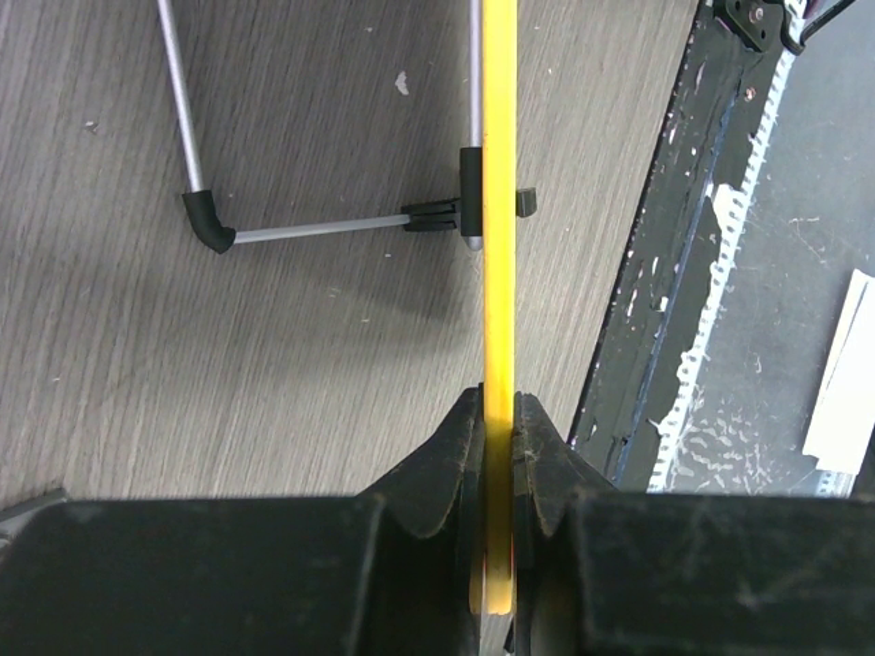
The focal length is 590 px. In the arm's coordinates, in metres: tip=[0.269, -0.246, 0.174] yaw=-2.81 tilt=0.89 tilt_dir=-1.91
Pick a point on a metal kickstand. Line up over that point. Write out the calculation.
Metal kickstand: at (324, 230)
Going straight down, the gripper lands at: (291, 310)
Gap right in the image ≈ 0.018 m
Gap up in the image ≈ 0.036 m
Image right, in the arm's axes = (cos(yaw), sin(yaw)) = (cos(-2.81), sin(-2.81)) = (-0.946, -0.326)
Image up, in the arm's axes = (-sin(yaw), cos(yaw)) = (0.326, -0.946)
Move = gap right × image right + gap up × image up = 0.018 × (-0.946, -0.326) + 0.036 × (0.326, -0.946) = (-0.005, -0.040) m
Goal = tip + move = (0.269, -0.246) + (-0.005, -0.040) = (0.264, -0.286) m
Distance to move = √((-0.005)² + (-0.040)²) = 0.040 m
Lined up before the move (within 0.02 m)? 0.040 ≥ 0.02, so no
